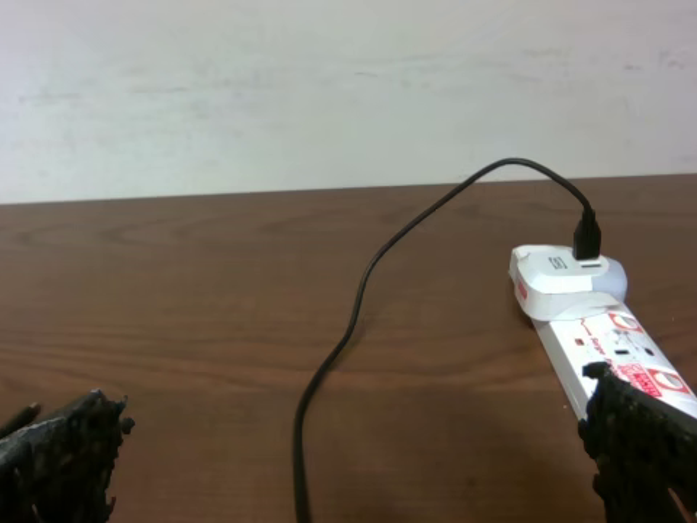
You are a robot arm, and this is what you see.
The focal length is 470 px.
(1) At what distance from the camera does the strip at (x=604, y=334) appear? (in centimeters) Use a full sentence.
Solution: The strip at (x=604, y=334) has a depth from the camera of 31 cm.
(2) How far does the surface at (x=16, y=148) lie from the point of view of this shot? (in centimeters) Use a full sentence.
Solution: From the viewpoint of this photo, the surface at (x=16, y=148) is 61 cm away.
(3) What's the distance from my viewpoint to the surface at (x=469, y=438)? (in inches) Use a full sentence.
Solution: From the lens, the surface at (x=469, y=438) is about 11 in away.
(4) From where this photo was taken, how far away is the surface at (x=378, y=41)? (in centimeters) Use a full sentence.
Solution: The surface at (x=378, y=41) appears at a camera distance of 52 cm.
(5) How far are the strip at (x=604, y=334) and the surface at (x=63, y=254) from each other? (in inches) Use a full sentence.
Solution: The direct distance between the strip at (x=604, y=334) and the surface at (x=63, y=254) works out to 21 in.
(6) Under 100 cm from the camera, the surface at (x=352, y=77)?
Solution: yes
